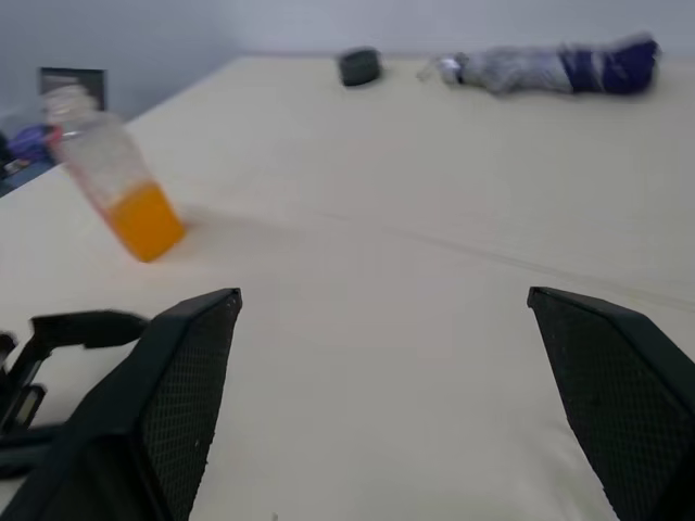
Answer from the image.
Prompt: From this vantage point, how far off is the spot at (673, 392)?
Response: Estimated at 6 cm.

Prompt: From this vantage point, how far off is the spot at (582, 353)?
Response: Estimated at 8 cm.

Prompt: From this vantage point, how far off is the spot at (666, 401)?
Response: Estimated at 6 cm.

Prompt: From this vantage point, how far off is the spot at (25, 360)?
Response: Estimated at 27 cm.

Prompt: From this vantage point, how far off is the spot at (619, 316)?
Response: Estimated at 7 cm.

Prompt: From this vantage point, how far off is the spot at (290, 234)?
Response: Estimated at 40 cm.

